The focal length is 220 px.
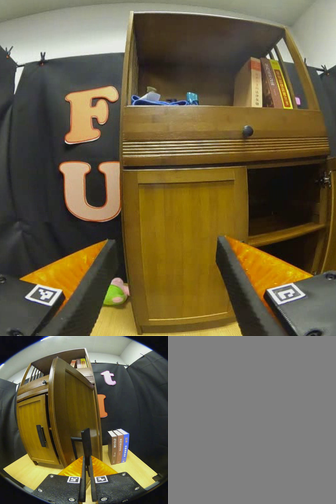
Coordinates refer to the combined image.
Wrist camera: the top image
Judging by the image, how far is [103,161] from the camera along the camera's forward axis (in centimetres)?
92.1

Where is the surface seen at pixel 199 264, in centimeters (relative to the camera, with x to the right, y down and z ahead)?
(7.3, 25.5, 43.9)

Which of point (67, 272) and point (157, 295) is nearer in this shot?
point (67, 272)

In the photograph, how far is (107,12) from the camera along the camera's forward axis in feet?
5.187

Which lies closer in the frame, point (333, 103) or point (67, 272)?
point (67, 272)

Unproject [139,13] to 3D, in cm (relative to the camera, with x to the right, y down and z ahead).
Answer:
(-9.9, -60.1, 54.3)

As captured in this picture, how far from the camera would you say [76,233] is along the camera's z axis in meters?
0.900

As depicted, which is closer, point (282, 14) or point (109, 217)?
point (109, 217)

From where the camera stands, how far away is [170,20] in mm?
582

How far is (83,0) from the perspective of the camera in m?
1.497

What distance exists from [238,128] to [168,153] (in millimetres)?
173

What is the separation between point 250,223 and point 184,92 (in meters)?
0.644

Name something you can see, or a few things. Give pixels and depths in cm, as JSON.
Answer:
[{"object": "wooden shoe cabinet", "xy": [222, 132], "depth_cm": 45.0}]

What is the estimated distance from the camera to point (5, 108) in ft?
2.593

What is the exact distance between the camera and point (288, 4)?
140.6 cm

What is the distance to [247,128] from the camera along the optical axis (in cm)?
44.3

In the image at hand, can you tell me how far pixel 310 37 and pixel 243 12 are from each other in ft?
2.817

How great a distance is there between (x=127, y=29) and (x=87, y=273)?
2.351 ft
